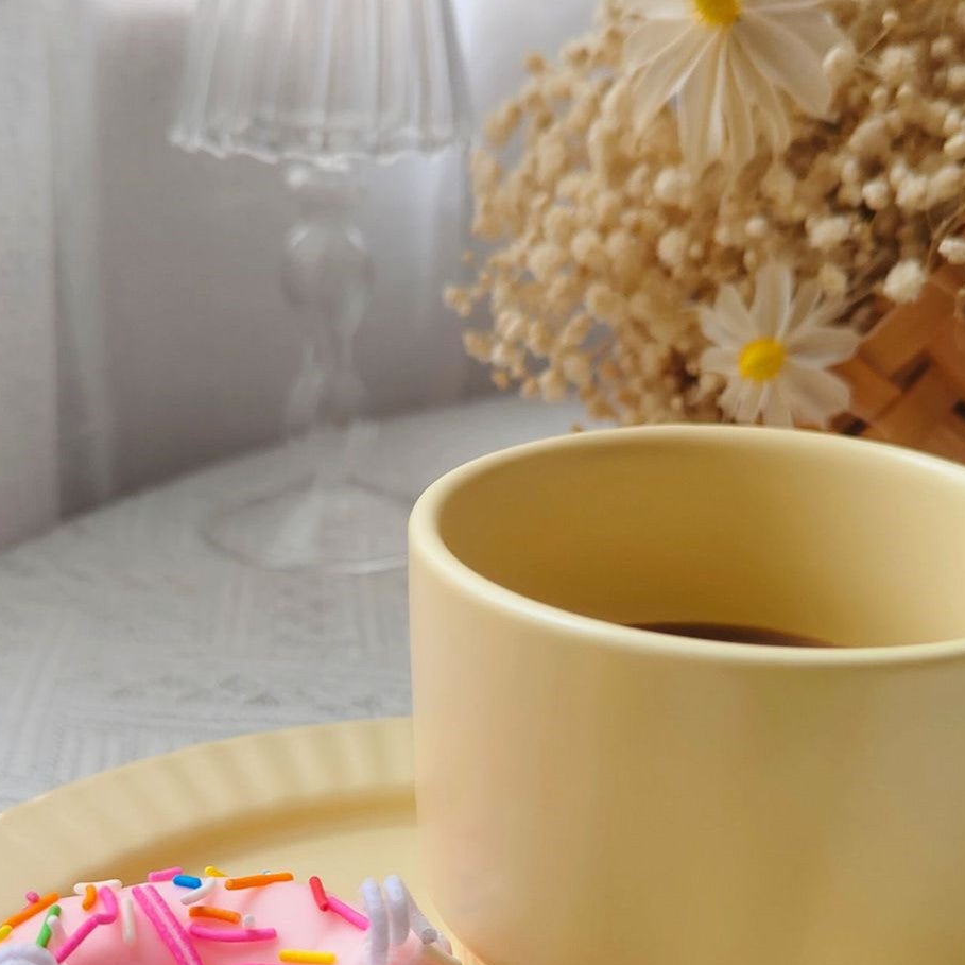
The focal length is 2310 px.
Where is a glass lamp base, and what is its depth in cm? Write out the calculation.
Location: (314, 528)
Opposite edges: (204, 528), (406, 527)
Size in the image = √((406 - 204)² + (528 - 527)²) = 202 px
Real size ≈ 5.2 cm
Depth = focal length · real size / size in the image = 2310 · 5.2 / 202 = 59.5 cm
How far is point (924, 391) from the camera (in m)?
0.44
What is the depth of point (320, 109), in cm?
57.8
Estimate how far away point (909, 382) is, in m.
0.44
